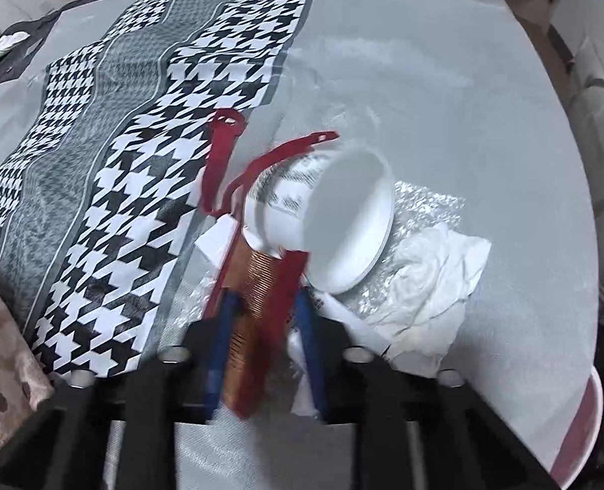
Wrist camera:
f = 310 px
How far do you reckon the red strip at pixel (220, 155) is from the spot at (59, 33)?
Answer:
64.7 cm.
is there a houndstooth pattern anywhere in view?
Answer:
Yes, in black and white
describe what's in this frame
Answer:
A gripper reaches over a gray-covered table toward a red-edged brown item with red straps, next to a white round container, crumpled tissue and clear plastic, with a black-and-white houndstooth band running along the cover.
